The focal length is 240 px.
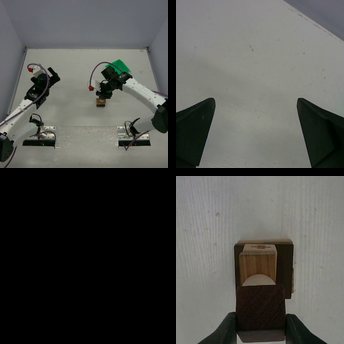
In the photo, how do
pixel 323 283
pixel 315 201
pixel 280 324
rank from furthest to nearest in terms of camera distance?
pixel 323 283 > pixel 315 201 > pixel 280 324

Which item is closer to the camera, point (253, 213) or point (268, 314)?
point (268, 314)

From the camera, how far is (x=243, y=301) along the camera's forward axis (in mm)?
142

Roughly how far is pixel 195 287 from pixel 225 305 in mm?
41

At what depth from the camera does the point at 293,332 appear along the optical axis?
107mm

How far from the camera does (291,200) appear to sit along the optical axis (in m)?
0.253

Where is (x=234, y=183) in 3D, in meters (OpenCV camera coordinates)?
(-0.026, -0.078, 0.249)

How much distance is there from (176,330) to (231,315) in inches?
7.21

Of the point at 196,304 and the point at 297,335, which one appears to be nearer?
the point at 297,335

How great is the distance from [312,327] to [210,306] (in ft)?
0.428

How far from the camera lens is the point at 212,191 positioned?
0.251 meters

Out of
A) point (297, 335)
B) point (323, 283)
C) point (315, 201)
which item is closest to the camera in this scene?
point (297, 335)

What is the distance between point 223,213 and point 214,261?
0.053 m

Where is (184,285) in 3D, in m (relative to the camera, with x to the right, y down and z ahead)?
(-0.088, 0.031, 0.274)

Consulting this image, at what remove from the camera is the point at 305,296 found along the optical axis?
279mm

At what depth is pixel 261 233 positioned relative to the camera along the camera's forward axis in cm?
26.1

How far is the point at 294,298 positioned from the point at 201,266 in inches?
4.53

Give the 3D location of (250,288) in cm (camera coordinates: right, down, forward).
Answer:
(-0.6, 1.8, 14.5)

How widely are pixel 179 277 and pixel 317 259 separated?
6.31 inches

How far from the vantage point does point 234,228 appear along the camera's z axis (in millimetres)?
260

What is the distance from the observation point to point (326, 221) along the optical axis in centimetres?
25.8

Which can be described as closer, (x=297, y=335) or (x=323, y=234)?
(x=297, y=335)

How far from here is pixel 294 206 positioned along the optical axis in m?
0.255
